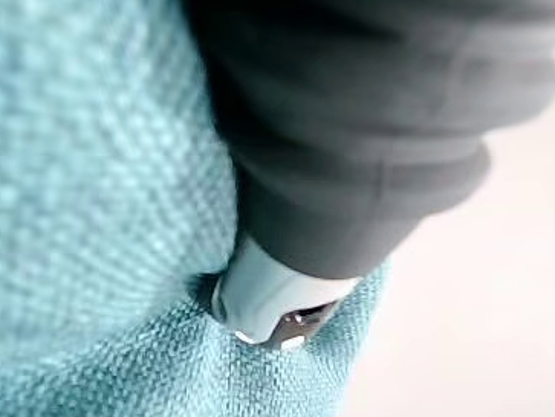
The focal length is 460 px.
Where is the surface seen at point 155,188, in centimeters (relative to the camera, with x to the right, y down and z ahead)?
(-2.6, -0.4, 9.7)

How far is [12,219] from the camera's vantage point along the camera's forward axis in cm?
8.3

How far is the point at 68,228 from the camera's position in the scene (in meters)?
0.09

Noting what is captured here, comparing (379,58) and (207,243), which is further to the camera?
(207,243)

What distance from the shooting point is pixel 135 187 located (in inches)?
3.72

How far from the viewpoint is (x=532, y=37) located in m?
0.06

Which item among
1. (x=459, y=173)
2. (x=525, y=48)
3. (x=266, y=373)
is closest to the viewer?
(x=525, y=48)

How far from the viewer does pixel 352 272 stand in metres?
0.09

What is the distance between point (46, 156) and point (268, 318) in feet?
0.18

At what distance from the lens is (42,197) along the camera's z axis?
0.277ft

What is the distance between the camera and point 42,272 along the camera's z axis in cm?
9.1

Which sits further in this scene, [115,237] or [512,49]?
[115,237]

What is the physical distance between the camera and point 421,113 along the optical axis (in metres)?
0.07

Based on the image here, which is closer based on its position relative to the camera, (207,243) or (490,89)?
(490,89)

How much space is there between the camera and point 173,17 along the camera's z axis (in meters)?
0.08

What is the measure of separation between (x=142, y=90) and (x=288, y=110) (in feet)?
0.09

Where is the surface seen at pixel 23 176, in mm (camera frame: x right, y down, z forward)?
(-47, -6, 80)

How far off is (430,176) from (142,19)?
5.3 cm

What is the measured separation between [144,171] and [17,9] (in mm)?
38

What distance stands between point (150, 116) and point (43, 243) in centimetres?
3.5

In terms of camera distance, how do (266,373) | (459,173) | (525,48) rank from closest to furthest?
1. (525,48)
2. (459,173)
3. (266,373)

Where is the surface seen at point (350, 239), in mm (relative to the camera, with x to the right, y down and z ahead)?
(13, 5, 85)

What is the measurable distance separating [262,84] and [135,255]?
0.05 m
